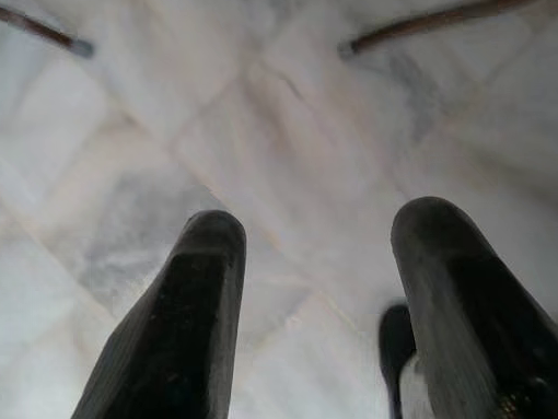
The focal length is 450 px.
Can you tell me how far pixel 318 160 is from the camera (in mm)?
670

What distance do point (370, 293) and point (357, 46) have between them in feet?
1.19

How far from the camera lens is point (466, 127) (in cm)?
64.8

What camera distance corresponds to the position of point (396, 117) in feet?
2.17

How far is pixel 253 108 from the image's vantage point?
0.69 m

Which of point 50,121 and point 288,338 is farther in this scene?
point 50,121

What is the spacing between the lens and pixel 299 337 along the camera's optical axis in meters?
0.65

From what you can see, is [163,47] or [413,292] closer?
[413,292]

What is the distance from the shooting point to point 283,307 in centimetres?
65.6

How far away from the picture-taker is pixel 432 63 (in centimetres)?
66.4

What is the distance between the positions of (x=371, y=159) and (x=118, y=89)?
419mm

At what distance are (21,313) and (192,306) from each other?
2.542ft

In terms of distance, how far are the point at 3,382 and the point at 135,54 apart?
1.823 feet

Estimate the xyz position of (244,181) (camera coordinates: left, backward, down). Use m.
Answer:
(0.052, -0.683, -0.044)

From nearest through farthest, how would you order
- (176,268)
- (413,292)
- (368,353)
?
(176,268) < (413,292) < (368,353)

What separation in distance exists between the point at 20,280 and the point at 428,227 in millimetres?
779

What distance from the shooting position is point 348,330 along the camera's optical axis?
639mm

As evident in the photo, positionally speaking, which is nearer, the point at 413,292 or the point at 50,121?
the point at 413,292

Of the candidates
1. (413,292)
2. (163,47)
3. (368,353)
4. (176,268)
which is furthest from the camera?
(163,47)

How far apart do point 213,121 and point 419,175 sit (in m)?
0.32

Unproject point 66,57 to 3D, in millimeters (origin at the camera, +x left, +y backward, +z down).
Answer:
(361, -771, -259)

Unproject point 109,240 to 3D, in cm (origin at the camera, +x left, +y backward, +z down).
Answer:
(26.1, -70.4, 4.7)

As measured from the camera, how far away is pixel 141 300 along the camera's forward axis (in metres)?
0.07
